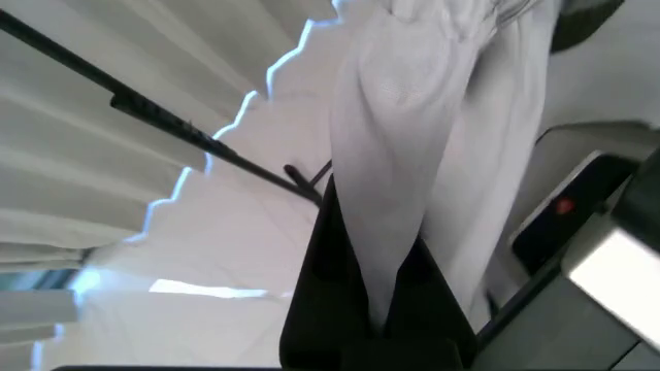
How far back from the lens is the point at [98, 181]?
Approximately 124.5cm.
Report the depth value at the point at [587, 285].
Approximately 23.5cm.
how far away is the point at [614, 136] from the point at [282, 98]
Approximately 106.9cm.
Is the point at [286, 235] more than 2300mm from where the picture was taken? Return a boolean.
False
